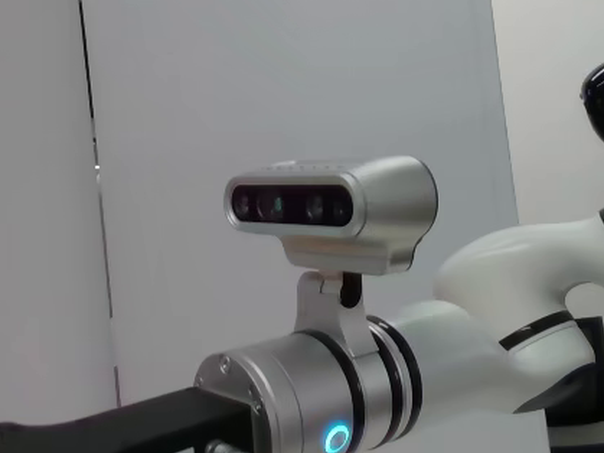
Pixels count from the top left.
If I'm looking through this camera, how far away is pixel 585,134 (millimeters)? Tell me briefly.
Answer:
Looking through the camera, pixel 585,134 is about 2492 millimeters away.
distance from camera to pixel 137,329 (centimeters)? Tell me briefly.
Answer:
Measured from the camera, pixel 137,329 is 86.6 centimeters away.
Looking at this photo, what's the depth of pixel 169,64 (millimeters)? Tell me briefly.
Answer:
In this image, the depth of pixel 169,64 is roughly 859 millimeters.
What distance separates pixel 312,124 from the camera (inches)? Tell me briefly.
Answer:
Pixel 312,124 is at a depth of 32.4 inches.
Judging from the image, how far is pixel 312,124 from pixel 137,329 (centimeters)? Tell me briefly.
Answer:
From pixel 312,124 to pixel 137,329 it is 26.5 centimeters.
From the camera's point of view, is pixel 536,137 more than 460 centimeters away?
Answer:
No.
